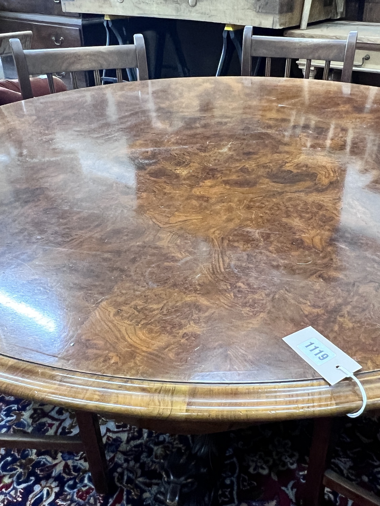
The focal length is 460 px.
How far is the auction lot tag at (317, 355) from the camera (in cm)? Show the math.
Opposite edges: (299, 330), (349, 376)
Real size ~ 7.4 cm
Size in the image = sqrt((349 - 299)**2 + (376 - 330)**2) = 68 px
Depth = focal length * real size / size in the image = 460 * 7.4 / 68 = 50.1 cm
